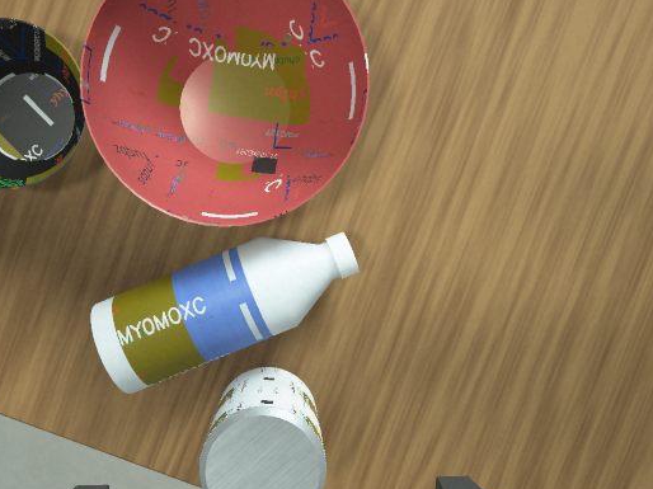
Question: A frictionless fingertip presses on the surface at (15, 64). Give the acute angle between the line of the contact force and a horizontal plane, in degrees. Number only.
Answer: 29

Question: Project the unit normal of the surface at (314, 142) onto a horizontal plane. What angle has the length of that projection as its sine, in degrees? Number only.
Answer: 53

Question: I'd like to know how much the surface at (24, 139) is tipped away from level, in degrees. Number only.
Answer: 0

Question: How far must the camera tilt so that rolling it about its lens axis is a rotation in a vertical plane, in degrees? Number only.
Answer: 86

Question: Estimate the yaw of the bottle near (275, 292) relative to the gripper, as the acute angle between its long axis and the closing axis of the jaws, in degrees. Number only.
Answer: 22

